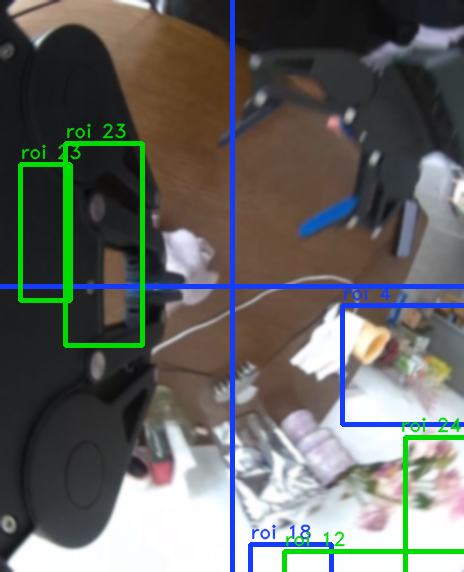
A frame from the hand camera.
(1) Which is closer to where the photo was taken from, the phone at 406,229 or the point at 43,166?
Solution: the point at 43,166
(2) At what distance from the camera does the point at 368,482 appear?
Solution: roughly 0.410 metres
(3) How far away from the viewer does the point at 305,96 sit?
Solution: roughly 0.148 metres
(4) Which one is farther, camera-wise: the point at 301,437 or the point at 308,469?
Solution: the point at 301,437
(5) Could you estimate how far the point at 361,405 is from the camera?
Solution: roughly 1.070 metres
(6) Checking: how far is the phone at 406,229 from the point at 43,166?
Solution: roughly 0.720 metres
